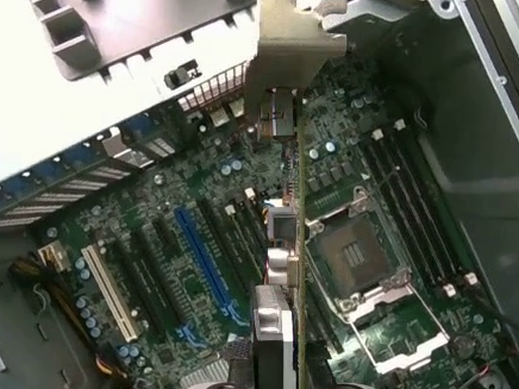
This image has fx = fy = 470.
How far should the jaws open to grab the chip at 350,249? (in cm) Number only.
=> 4.8
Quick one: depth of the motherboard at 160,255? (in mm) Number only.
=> 397
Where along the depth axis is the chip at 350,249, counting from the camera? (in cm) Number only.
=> 39.9
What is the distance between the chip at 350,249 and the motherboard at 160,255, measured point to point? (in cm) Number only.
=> 16.1
